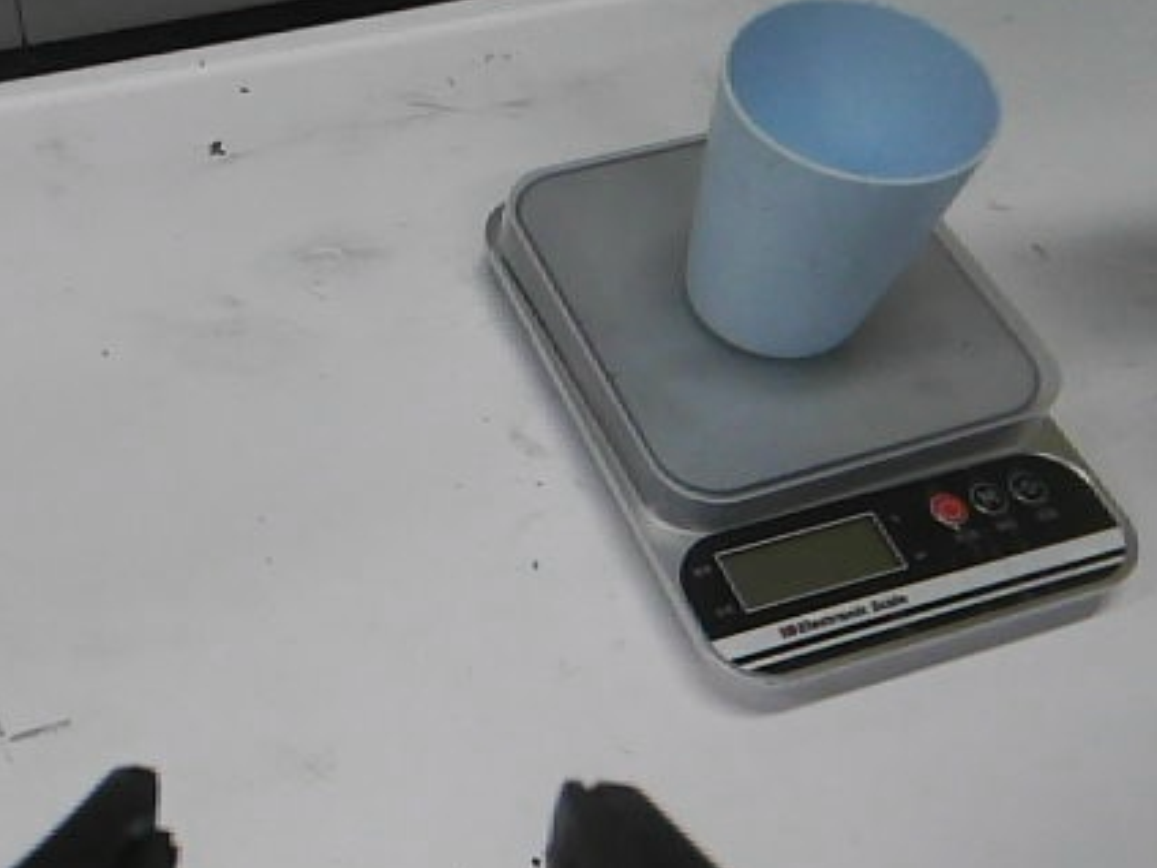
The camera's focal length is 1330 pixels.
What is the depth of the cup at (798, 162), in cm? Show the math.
True size: about 6.9 cm
Opposite edges: (715, 108), (923, 244)
Size in the image = sqrt((923 - 715)^2 + (244 - 108)^2) = 249 px
Distance = focal length * true size / size in the image = 1330 * 6.9 / 249 = 36.9 cm
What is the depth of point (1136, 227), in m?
0.516
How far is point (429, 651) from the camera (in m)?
0.397
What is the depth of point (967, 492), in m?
0.414
